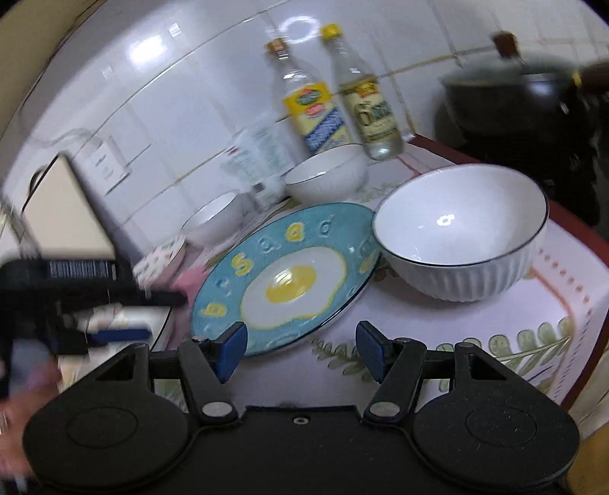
Camera-wise, the point at <397, 269> or the point at <150, 260>, which is closer? Reply in plain English. -> Measured from the camera, the closer of the point at <397, 269> and the point at <150, 260> is the point at <397, 269>.
Give a pixel on a blue fried-egg plate, and its distance along the optical axis in mm. -> <281, 278>, 288 millimeters
Do you have the bottles in sight? -> yes
